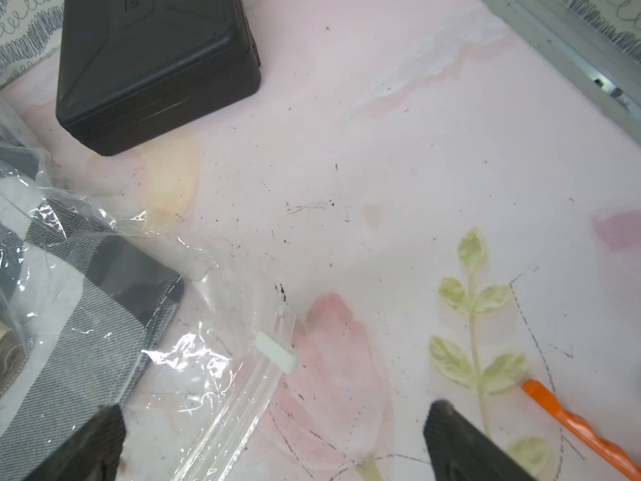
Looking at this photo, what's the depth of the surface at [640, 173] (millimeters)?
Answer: Approx. 227 mm
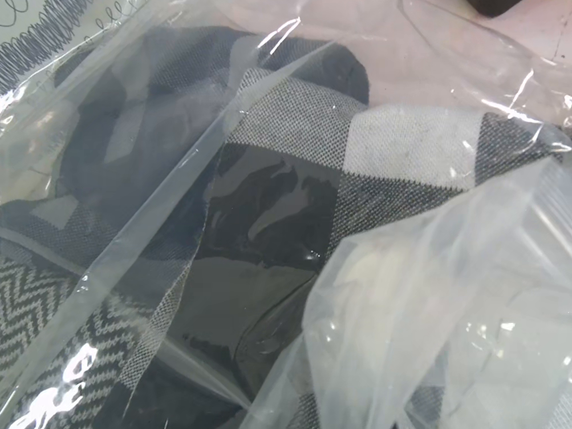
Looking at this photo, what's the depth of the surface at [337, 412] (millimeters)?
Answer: Approx. 103 mm
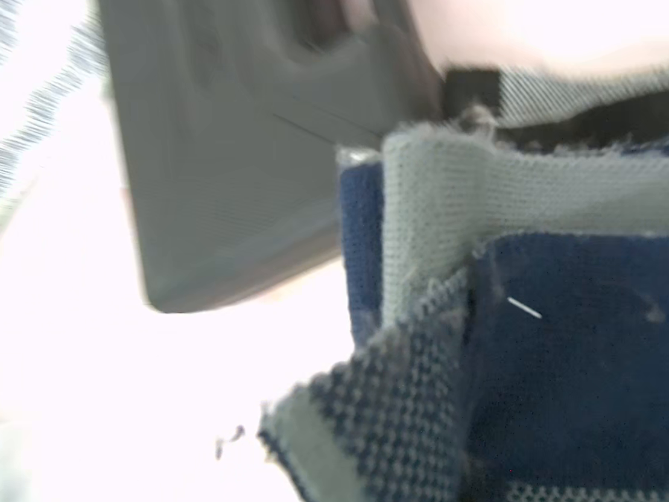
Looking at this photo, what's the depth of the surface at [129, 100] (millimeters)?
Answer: Approx. 257 mm
